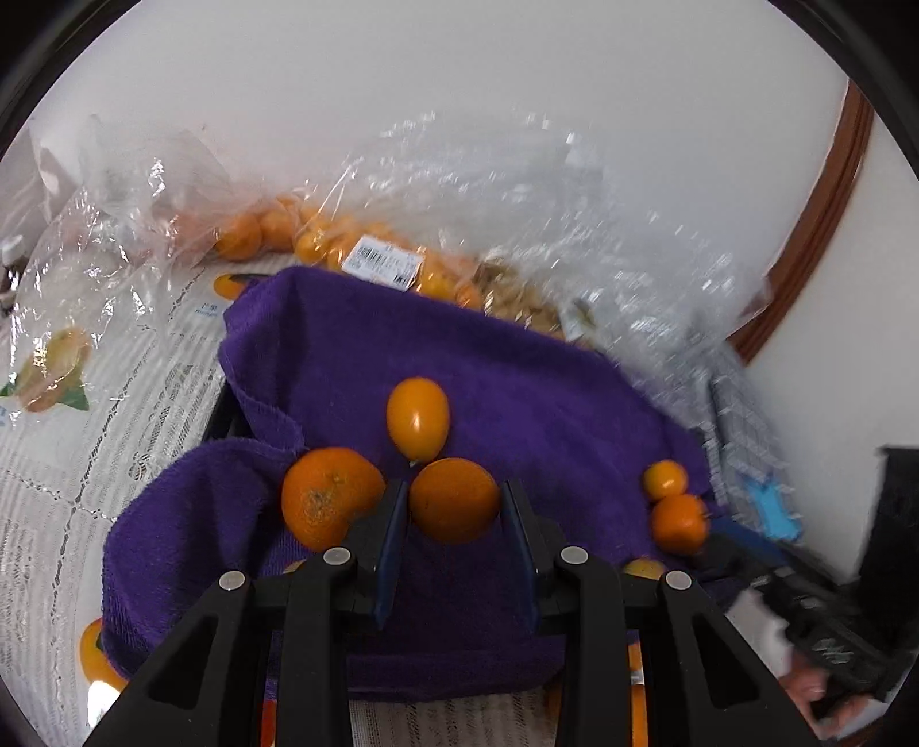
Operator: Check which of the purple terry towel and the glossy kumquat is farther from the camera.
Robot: The purple terry towel.
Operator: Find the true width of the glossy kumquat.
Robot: Approximately 0.031 m.
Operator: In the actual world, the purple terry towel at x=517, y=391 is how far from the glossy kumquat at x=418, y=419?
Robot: Approximately 0.107 m.
